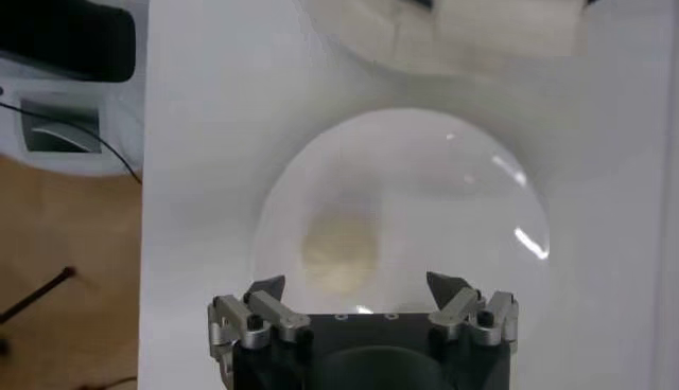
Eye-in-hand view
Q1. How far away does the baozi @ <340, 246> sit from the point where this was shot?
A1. 369 millimeters

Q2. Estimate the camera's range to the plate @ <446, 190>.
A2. 379 millimeters

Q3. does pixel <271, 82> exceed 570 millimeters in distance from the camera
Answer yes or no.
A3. No

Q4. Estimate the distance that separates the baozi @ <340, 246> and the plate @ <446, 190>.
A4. 130 millimeters

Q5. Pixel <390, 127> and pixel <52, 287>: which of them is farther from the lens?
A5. Pixel <52, 287>

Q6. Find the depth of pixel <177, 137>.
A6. 355 millimeters

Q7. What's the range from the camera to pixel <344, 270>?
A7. 370 millimeters

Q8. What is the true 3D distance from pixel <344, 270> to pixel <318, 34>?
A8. 251 millimeters

